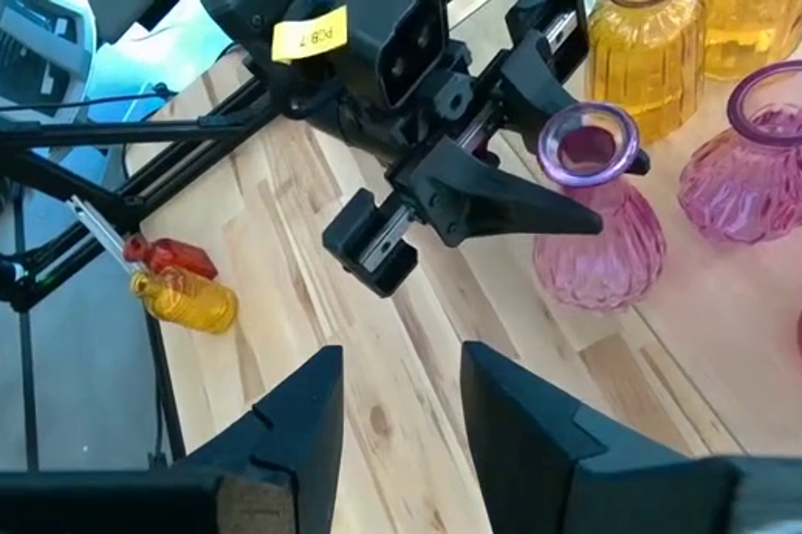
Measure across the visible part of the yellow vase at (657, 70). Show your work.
True size ≈ 6.4 cm
Edges: (587, 67), (701, 72)
Size in pixels = sqrt((701 - 587)^2 + (72 - 67)^2) = 114 px
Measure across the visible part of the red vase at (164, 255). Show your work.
True size ≈ 11.4 cm
Edges: (123, 250), (213, 263)
Size in pixels = sqrt((213 - 123)^2 + (263 - 250)^2) = 91 px
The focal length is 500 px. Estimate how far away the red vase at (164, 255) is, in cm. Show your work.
Distance from the camera = focal length * true size / size in pixels = 500 * 11.4 / 91 = 62.6 cm
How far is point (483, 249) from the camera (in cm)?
50.9
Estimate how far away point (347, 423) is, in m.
0.523
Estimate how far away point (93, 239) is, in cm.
80.4
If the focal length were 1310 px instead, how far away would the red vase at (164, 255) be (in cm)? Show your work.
Distance from the camera = focal length * true size / size in pixels = 1310 * 11.4 / 91 = 164.1 cm
